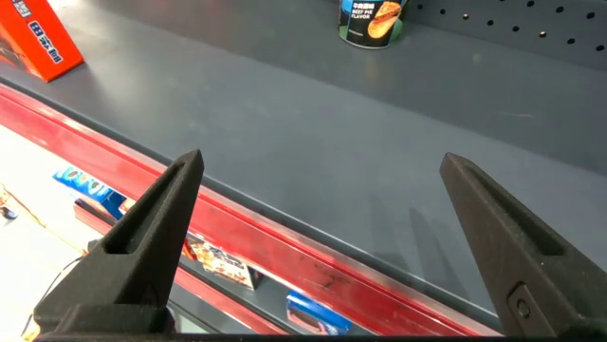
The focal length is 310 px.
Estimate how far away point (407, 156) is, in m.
0.248
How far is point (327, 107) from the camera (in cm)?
27.6
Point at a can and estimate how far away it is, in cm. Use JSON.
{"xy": [370, 17], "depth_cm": 30.0}
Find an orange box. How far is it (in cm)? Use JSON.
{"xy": [39, 48], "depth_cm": 25.6}
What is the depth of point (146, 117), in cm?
25.4
